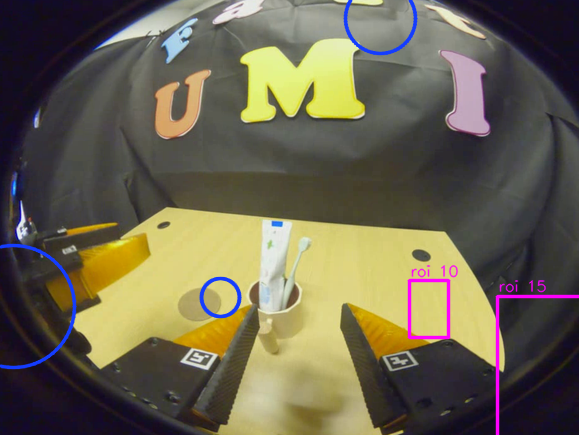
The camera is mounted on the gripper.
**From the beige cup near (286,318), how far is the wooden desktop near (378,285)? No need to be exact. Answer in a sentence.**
I'd say 211 mm.

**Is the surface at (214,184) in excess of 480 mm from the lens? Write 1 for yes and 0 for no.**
1

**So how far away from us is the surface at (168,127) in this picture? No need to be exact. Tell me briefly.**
Roughly 656 mm from the viewpoint.

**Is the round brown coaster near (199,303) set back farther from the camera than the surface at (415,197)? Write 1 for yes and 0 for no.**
0

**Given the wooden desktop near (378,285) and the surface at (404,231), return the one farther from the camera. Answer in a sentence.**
It would be the surface at (404,231).

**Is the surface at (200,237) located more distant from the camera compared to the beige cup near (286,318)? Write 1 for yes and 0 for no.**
1

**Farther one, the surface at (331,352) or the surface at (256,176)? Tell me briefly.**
The surface at (256,176), I'd say.

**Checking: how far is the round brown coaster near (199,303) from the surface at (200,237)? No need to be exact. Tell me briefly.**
About 277 mm, straight-line.

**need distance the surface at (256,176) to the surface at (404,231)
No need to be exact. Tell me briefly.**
Estimated: 507 mm.

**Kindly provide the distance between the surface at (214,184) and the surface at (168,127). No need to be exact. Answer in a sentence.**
I'd say 382 mm.

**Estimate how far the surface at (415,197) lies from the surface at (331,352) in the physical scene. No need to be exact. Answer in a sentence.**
The distance is about 500 mm.

